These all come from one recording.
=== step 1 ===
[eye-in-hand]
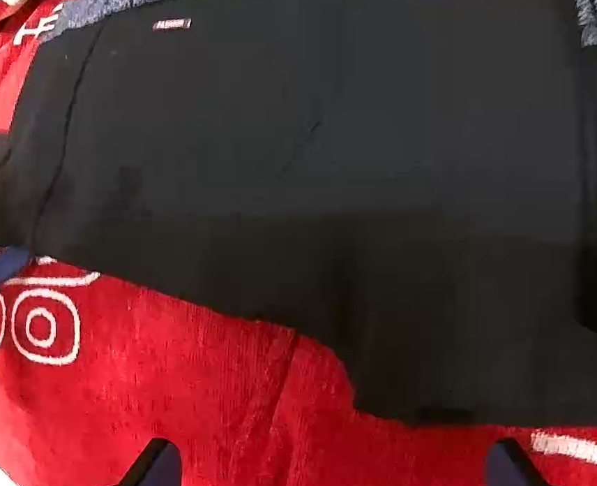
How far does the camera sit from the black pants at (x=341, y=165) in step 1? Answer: 0.150 metres
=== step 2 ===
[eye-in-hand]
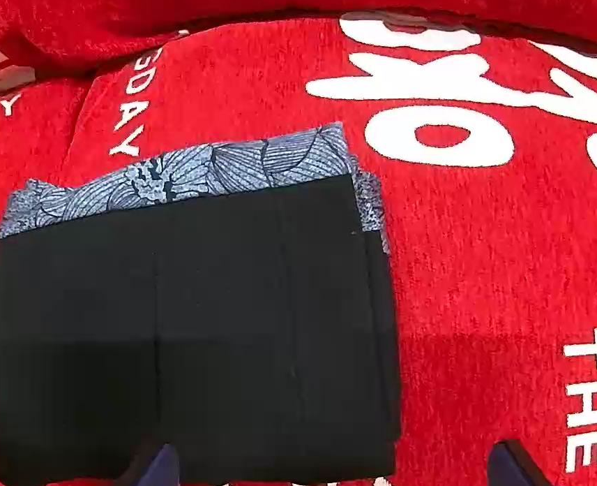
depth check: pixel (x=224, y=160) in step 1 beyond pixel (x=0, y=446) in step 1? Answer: no
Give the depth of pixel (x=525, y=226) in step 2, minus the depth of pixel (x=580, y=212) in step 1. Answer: 0.153 metres
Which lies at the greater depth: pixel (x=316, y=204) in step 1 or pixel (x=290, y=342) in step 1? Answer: pixel (x=290, y=342) in step 1
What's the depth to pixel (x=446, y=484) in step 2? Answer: 0.220 metres
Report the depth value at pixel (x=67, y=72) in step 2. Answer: 0.391 metres
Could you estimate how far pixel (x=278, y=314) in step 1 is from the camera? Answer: 0.159 metres
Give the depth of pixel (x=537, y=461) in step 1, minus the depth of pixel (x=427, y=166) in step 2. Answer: -0.174 metres
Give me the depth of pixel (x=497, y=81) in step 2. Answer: 0.317 metres
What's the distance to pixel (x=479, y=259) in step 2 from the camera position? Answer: 0.262 metres
